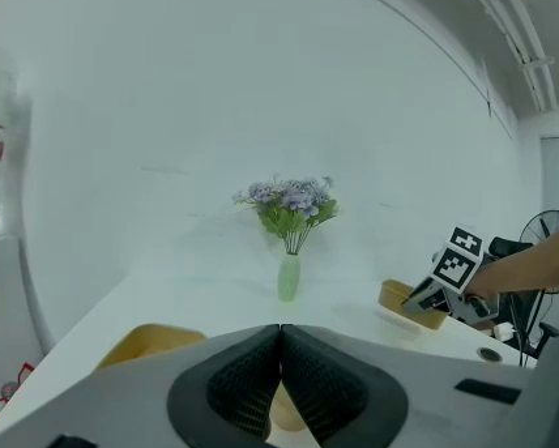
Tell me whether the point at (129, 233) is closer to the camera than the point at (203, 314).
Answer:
No
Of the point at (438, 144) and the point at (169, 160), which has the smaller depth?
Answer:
The point at (169, 160)
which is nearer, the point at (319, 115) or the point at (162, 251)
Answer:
The point at (162, 251)
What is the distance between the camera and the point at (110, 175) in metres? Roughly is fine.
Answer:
About 0.45 m
